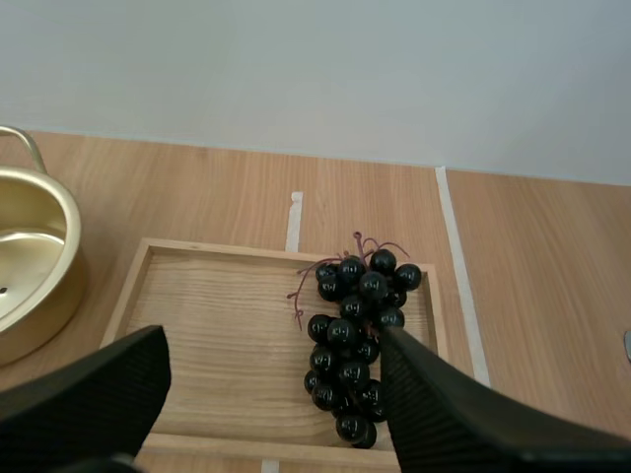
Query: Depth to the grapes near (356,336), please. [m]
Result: 0.260 m
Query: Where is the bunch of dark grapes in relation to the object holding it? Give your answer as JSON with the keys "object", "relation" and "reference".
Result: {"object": "grapes", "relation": "in", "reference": "tray"}
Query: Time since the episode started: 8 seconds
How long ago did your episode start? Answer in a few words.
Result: 8 seconds ago
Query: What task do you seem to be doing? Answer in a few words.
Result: Possibly picking up the grapes
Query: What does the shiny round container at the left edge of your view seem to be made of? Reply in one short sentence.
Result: It seems to be made of gold-coloured metal.
